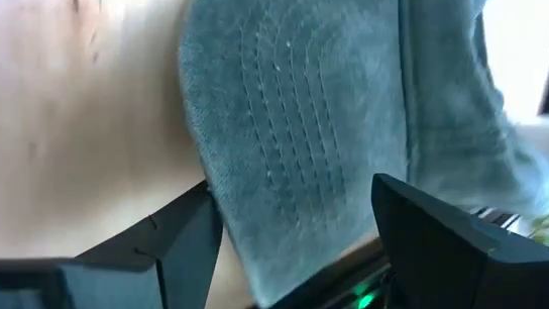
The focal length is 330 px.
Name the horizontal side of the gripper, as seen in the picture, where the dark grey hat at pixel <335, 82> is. right
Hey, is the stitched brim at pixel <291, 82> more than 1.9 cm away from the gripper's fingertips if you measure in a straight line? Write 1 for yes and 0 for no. 1
